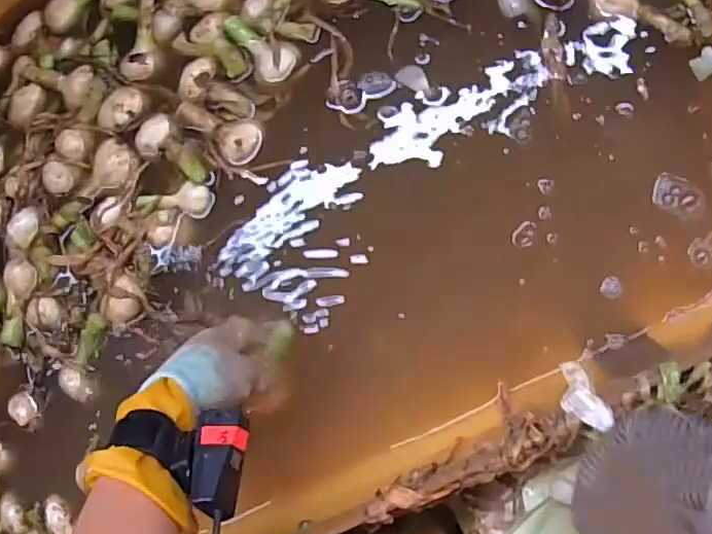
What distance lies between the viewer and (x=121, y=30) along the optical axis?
627 mm

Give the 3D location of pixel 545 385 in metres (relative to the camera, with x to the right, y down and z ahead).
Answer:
(0.153, 0.096, 0.494)

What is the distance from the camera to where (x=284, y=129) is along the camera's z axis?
0.580m

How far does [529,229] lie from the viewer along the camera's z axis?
52.3 centimetres

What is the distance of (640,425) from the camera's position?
255 millimetres

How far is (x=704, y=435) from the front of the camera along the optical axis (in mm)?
234

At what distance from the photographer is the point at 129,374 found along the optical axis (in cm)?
58.8

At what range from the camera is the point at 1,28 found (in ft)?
2.136

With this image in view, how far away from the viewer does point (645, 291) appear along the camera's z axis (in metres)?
0.499

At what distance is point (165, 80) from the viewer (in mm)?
616
